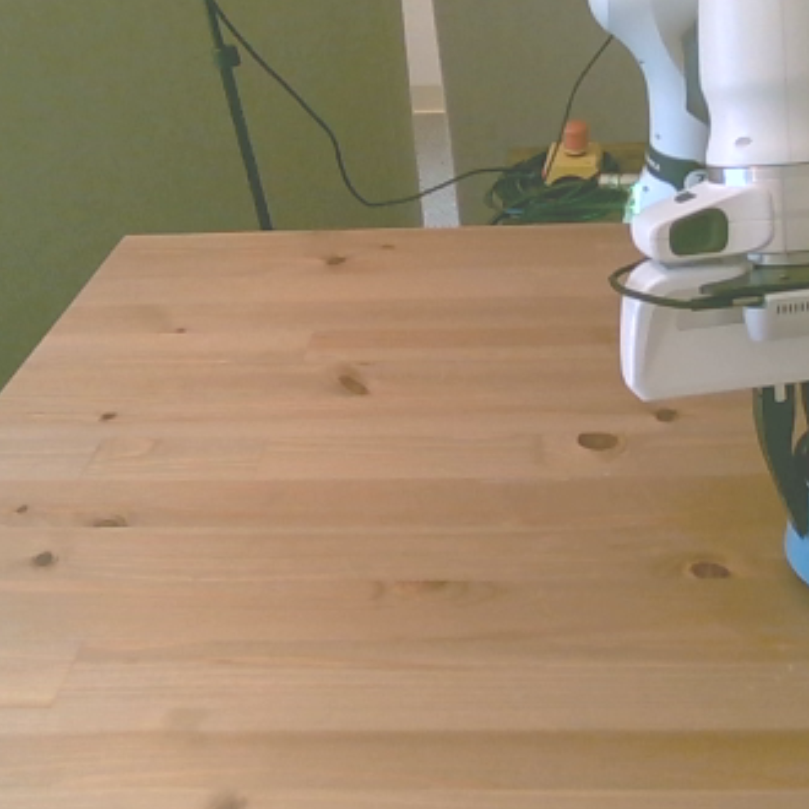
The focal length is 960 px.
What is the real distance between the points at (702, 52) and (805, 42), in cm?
5.9
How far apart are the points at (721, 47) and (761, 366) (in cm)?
17.3
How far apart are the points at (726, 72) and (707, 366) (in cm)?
15.8
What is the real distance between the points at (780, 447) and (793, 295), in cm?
9.0
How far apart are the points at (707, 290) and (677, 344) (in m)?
0.03
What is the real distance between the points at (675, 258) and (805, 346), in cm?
9.5
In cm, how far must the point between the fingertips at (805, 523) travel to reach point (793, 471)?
4.2
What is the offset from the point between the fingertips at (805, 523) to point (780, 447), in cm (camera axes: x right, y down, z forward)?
-2.0, -4.9, -2.4
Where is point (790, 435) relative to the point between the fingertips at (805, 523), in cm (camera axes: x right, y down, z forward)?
-1.5, -5.6, -2.5
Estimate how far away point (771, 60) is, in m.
0.48
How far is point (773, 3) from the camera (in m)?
0.47
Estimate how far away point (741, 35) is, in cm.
48.2
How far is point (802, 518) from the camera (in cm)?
56.3
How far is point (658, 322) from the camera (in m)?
0.52
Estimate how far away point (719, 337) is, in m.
0.53
